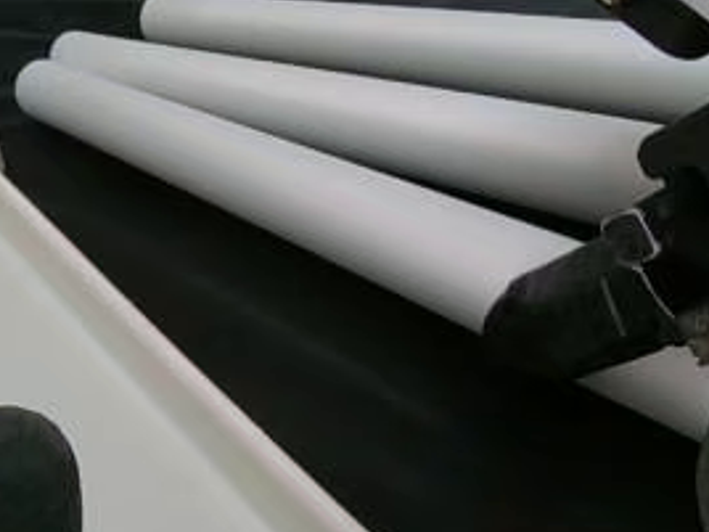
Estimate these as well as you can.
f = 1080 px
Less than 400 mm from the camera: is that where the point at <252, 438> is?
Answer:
Yes
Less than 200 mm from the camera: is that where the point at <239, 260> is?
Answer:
No
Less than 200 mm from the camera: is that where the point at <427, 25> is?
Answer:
No
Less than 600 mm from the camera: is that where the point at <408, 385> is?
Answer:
Yes
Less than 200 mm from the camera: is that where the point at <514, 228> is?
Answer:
No
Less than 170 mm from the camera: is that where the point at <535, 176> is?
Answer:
No
